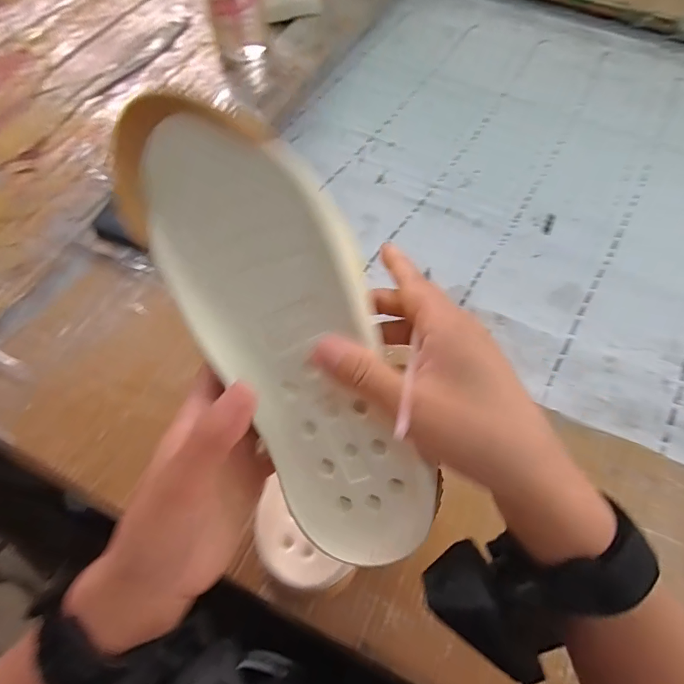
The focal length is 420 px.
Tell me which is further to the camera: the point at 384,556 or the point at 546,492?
the point at 384,556

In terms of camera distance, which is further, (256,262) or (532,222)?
(532,222)

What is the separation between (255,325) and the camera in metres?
0.222

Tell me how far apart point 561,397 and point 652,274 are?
0.785 feet

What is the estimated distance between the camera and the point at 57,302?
1.498ft

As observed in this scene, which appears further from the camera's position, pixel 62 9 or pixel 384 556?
pixel 62 9

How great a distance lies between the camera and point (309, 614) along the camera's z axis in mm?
336

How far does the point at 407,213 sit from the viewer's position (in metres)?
0.577

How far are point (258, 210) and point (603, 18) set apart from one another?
1000 mm

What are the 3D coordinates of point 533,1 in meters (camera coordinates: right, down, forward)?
(0.391, -0.694, 0.852)

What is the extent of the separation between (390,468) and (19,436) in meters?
0.378

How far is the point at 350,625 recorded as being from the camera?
0.330 m

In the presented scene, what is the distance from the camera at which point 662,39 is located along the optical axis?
0.791 meters

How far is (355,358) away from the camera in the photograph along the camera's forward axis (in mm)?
182

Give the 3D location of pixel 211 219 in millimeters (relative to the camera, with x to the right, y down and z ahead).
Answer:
(-69, -65, 220)

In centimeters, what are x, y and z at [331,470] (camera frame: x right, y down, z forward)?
(-0.6, 6.8, 22.4)

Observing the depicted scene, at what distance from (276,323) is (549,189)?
1.816 feet

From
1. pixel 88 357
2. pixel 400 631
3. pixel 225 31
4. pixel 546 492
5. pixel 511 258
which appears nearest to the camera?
pixel 546 492

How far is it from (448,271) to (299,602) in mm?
397

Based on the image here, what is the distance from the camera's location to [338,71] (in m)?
0.719

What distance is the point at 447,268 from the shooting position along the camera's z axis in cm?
53.5

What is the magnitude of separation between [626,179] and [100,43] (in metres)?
0.841

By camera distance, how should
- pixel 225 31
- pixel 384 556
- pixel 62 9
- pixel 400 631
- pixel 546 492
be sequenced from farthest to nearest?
pixel 62 9 > pixel 225 31 > pixel 400 631 > pixel 384 556 > pixel 546 492
